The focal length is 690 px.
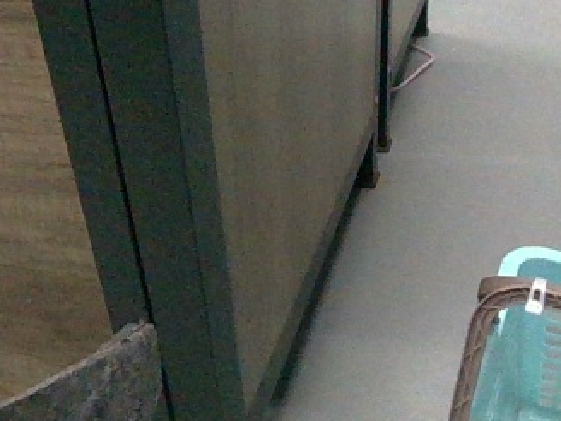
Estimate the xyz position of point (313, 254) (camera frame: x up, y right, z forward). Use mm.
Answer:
(-49, 39, 776)

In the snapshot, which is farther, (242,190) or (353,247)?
(353,247)

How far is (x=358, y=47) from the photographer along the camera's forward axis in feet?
2.909

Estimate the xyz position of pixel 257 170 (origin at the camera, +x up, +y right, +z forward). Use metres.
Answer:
(0.031, -0.017, 0.530)

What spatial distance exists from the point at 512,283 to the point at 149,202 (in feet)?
0.773

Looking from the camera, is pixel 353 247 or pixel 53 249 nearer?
pixel 53 249

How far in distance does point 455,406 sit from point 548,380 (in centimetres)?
28.4

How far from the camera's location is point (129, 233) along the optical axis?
16.82 inches

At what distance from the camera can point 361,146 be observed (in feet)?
3.262

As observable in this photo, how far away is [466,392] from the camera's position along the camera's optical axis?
443 millimetres

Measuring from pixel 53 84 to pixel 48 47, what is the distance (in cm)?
2.2

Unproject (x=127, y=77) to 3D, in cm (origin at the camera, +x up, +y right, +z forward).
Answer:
(6.9, -7.9, 36.5)

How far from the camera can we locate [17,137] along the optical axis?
421 mm

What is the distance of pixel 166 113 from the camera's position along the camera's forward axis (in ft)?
1.214

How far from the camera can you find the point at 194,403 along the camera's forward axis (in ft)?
1.645

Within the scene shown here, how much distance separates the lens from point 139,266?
444 millimetres

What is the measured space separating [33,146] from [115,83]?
8.4 centimetres

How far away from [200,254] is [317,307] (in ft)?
1.567

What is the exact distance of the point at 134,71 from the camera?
0.361m

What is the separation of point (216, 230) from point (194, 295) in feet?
0.141
